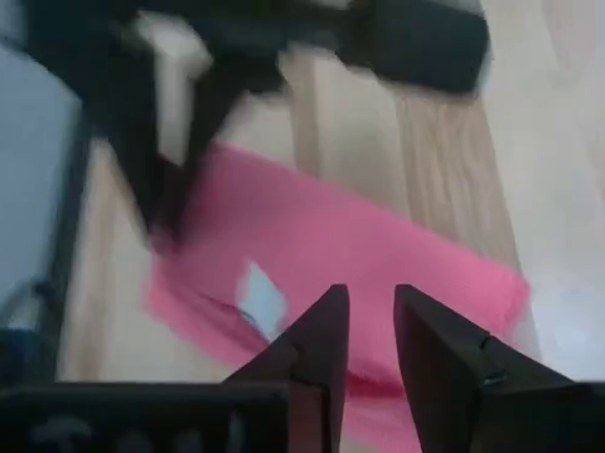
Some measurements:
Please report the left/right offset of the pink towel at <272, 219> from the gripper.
1.6 inches to the left
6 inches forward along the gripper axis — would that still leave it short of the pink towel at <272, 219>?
no
